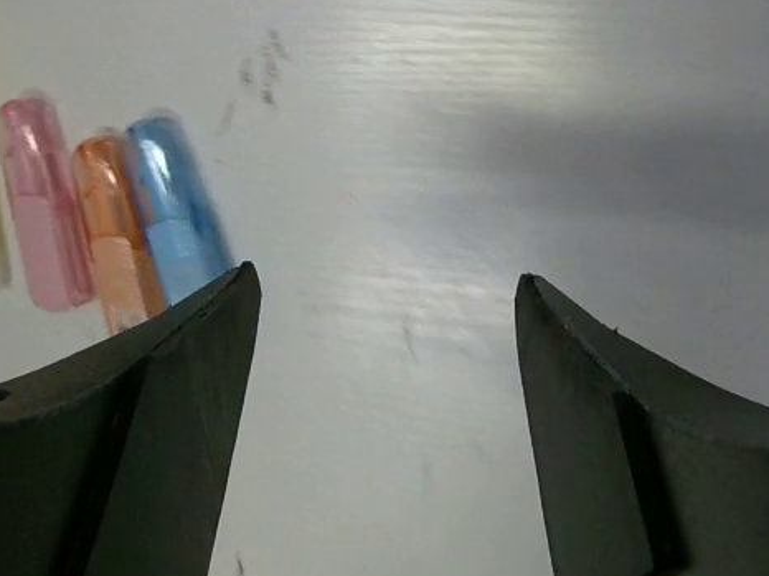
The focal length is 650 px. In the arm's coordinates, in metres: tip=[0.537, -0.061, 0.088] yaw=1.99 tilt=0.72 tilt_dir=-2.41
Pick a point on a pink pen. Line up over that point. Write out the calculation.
Pink pen: at (40, 187)
Where the gripper would land: (453, 220)
Offset right in the image ~ -0.164 m
Offset up in the image ~ 0.004 m
Image right, in the arm's axes = (cos(yaw), sin(yaw)) = (cos(1.99), sin(1.99)) = (-0.407, 0.913)
Image up, in the arm's axes = (-sin(yaw), cos(yaw)) = (-0.913, -0.407)
Move = offset right * image right + offset up * image up = -0.164 * (-0.407, 0.913) + 0.004 * (-0.913, -0.407) = (0.063, -0.151) m
New position = tip + move = (0.537, -0.061) + (0.063, -0.151) = (0.600, -0.212) m
Distance to move = sqrt(0.063**2 + (-0.151)**2) = 0.164 m
Lined up to begin with (within 0.02 m)? 0.164 >= 0.02, so no
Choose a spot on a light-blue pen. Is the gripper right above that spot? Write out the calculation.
Light-blue pen: at (187, 241)
Where the gripper would land: (453, 220)
Offset right in the image ~ -0.098 m
Offset up in the image ~ -0.013 m
Image right, in the arm's axes = (cos(yaw), sin(yaw)) = (cos(1.99), sin(1.99)) = (-0.407, 0.913)
Image up, in the arm's axes = (-sin(yaw), cos(yaw)) = (-0.913, -0.407)
Move = offset right * image right + offset up * image up = -0.098 * (-0.407, 0.913) + (-0.013) * (-0.913, -0.407) = (0.052, -0.084) m
New position = tip + move = (0.537, -0.061) + (0.052, -0.084) = (0.589, -0.145) m
Distance to move = sqrt(0.052**2 + (-0.084)**2) = 0.099 m
Lined up (within 0.02 m)? 0.099 >= 0.02, so no
